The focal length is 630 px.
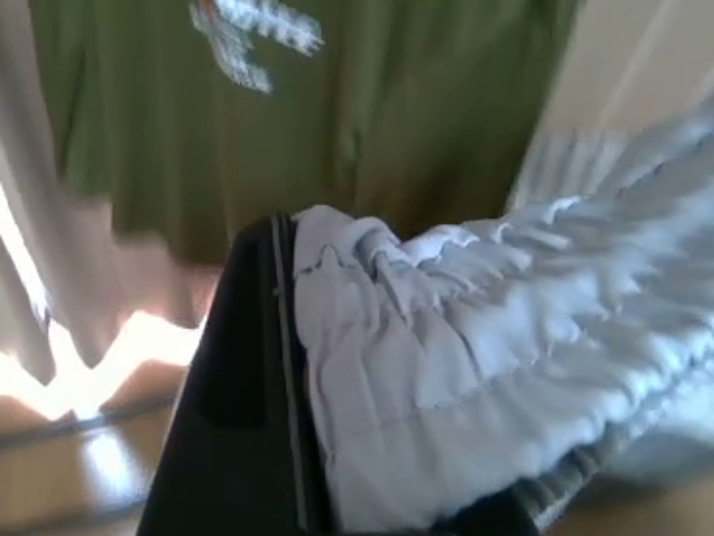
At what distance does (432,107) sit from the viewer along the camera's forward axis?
42.4 cm

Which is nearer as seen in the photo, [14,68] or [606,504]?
[14,68]

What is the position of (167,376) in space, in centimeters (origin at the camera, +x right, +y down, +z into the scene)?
(-34.0, 19.4, 110.9)

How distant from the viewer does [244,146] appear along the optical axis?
0.545m

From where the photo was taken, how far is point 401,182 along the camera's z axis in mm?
473

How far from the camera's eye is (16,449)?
98.7 cm

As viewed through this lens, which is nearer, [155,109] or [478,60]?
[478,60]

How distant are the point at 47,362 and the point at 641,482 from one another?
912 millimetres

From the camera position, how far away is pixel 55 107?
0.652m

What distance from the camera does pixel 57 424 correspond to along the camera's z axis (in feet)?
3.353

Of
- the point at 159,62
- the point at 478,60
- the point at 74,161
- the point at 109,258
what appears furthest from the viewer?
the point at 109,258

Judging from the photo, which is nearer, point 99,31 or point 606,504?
point 99,31

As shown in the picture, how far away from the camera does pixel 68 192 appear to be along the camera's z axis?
0.748 m

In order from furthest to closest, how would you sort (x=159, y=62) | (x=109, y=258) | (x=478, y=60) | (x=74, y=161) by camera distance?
(x=109, y=258), (x=74, y=161), (x=159, y=62), (x=478, y=60)

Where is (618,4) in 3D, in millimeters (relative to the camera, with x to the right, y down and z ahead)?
(349, -360, 937)

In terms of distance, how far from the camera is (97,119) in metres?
0.667

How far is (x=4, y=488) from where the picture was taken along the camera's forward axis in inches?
37.39

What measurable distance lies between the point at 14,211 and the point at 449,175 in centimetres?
55.4

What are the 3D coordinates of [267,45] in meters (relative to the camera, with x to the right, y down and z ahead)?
(-0.068, -0.168, 0.474)

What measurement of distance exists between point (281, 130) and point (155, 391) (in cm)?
71.6

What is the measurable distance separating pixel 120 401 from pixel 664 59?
3.372 ft

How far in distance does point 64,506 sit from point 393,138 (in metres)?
0.839

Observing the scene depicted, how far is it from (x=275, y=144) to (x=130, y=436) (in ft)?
2.309
